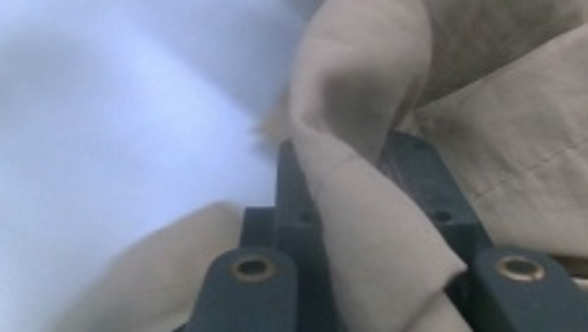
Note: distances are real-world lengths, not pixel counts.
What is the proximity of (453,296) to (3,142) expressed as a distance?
0.490 ft

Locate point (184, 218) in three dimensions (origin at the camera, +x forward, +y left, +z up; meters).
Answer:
(0.152, 0.029, -0.014)

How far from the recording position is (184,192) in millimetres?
164

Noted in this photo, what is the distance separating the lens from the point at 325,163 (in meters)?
0.086

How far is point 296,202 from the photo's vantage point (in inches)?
3.56

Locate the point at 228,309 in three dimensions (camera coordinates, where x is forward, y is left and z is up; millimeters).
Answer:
(64, 7, -16)

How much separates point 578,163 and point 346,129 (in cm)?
5.2

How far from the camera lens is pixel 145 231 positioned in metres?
0.155

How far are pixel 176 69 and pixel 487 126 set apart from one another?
0.112m

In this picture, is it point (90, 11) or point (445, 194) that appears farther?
point (90, 11)

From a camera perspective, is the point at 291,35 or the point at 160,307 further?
the point at 291,35

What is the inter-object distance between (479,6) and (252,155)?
81 mm

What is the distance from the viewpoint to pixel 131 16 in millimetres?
211

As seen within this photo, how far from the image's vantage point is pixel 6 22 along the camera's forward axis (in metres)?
0.206

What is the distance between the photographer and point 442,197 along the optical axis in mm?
85

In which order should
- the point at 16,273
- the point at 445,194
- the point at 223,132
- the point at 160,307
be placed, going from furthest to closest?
the point at 223,132 > the point at 16,273 > the point at 160,307 > the point at 445,194

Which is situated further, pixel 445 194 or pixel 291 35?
pixel 291 35

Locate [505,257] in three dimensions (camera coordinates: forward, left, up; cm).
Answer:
(7.3, -2.7, -1.2)

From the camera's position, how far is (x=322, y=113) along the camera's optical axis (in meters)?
0.095

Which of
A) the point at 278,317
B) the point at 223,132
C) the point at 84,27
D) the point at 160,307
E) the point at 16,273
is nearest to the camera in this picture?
the point at 278,317

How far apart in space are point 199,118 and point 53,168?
0.046 meters

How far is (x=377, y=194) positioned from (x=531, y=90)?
6.2cm

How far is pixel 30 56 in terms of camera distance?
0.196m
